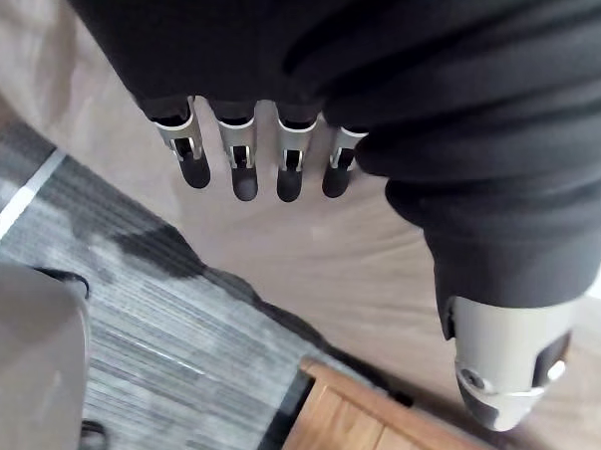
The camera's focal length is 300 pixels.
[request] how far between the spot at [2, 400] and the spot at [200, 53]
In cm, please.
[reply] Approx. 21.7 centimetres
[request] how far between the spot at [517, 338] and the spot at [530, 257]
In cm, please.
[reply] Approx. 2.6 centimetres
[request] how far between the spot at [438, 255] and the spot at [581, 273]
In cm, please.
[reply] Approx. 2.9 centimetres
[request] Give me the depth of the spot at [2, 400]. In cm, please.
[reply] Approx. 16.2 centimetres
